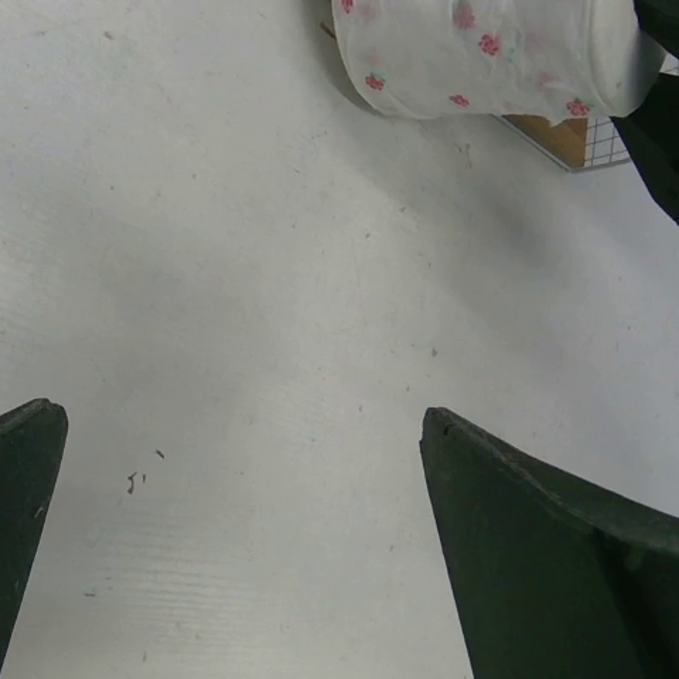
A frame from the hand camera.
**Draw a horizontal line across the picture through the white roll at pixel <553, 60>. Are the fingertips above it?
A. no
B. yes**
A. no

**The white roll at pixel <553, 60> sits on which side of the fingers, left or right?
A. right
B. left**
A. right

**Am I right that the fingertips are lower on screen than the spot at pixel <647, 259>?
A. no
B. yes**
B. yes

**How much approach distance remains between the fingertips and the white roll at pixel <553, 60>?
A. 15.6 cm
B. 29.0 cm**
A. 15.6 cm

